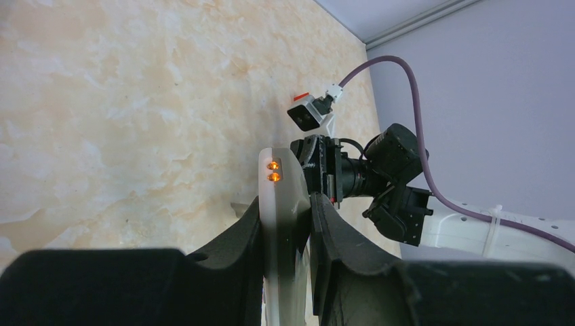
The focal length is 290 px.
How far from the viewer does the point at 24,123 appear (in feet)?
0.756

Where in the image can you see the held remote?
(274, 187)

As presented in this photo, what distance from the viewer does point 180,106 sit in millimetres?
345

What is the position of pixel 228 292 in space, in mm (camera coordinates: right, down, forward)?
(-11, 22, 50)

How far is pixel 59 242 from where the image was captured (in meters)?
0.233

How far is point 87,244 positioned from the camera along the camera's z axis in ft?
0.813

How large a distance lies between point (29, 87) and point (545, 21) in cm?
95.9

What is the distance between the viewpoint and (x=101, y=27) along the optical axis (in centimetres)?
29.0

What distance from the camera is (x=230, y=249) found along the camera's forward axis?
8.2cm

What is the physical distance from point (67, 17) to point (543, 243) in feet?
1.815

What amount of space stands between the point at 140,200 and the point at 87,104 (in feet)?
0.331

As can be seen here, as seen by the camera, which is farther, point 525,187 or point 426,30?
point 426,30

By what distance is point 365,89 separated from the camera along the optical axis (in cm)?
82.9

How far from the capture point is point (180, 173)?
0.329 metres

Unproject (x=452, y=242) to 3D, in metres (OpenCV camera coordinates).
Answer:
(0.212, 0.104, 0.385)

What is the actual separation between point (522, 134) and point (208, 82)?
73.5 cm

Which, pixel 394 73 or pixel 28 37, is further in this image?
pixel 394 73

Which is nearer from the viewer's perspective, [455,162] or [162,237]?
[162,237]
